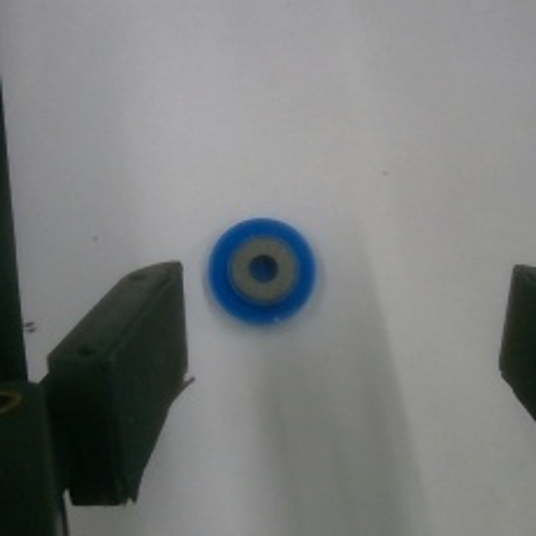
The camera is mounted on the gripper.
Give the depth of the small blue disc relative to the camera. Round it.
about 14 cm

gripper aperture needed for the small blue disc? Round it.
about 3 cm

